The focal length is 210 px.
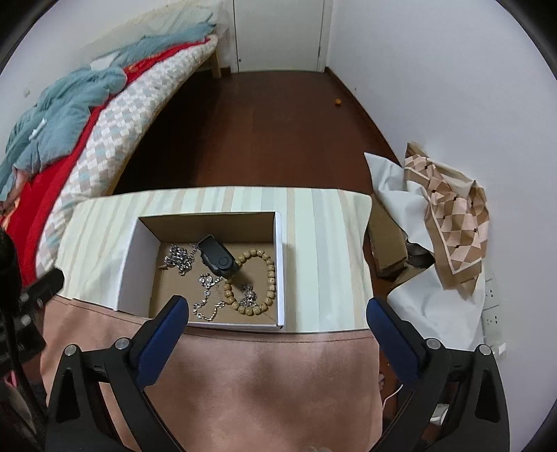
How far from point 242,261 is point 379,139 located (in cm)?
117.6

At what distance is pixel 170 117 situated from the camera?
1.222m

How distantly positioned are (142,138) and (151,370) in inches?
28.17

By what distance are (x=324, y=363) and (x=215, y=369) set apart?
0.424 feet

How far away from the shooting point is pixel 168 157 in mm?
1010

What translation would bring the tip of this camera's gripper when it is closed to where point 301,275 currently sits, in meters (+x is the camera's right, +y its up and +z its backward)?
(0.030, -0.014, -0.141)

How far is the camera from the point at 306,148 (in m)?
1.045

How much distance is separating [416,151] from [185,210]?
2.638ft

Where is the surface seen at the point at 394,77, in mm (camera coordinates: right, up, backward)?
(599, 815, -744)

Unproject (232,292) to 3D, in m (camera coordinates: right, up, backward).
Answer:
(-0.055, -0.069, -0.257)

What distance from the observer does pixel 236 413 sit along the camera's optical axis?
18.6 centimetres

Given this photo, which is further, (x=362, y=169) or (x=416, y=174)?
(x=362, y=169)

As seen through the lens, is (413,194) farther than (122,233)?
Yes

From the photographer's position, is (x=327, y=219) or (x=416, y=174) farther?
(x=416, y=174)

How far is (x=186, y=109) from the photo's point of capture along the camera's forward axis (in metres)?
1.274

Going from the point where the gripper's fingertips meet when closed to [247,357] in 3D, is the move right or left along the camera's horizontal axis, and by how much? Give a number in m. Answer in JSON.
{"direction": "left", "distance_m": 0.036}

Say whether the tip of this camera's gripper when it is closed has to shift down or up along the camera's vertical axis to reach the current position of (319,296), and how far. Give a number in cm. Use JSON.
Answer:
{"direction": "down", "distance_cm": 3.9}

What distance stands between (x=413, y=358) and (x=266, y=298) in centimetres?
20.5

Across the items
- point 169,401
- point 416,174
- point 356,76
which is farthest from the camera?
point 356,76

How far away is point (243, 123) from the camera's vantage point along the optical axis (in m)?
1.149

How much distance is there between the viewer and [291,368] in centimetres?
21.6

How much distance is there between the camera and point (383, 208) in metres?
0.655

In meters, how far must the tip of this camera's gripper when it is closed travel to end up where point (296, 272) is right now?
0.146

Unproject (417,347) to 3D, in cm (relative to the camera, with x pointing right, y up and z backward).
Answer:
(5.3, -4.2, -6.0)

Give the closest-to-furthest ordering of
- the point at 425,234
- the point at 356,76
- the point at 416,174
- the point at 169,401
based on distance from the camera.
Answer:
the point at 169,401 < the point at 425,234 < the point at 416,174 < the point at 356,76

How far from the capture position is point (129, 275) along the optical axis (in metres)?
0.204

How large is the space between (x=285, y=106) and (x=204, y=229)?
1.348 meters
